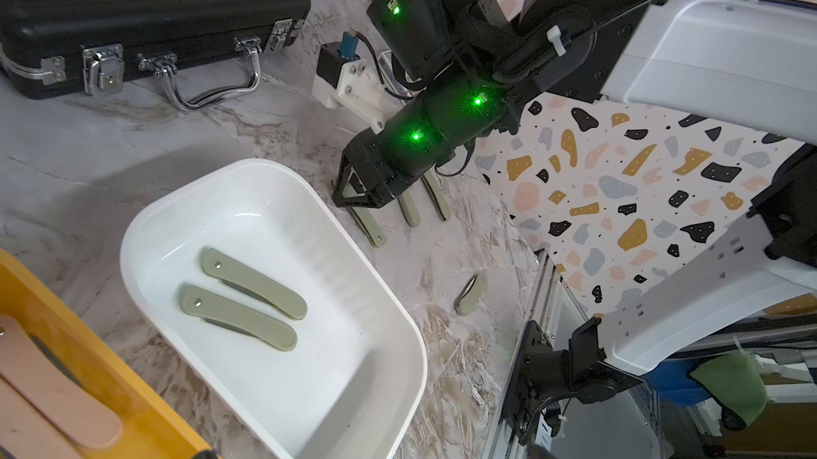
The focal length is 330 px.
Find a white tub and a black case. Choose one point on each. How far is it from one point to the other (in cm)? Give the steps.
White tub: pixel (326, 401), depth ≈ 30.7 cm
Black case: pixel (53, 13), depth ≈ 21.1 cm
Offset in the image plane ≈ 31.0 cm
Depth offset = 30.7 - 21.1 = 9.6 cm
Straight-line distance = √(offset in the image plane² + depth offset²) = √(31.0² + 9.6²) = 32.5 cm
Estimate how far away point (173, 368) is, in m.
0.246
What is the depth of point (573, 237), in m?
0.695
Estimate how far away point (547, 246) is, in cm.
73.0
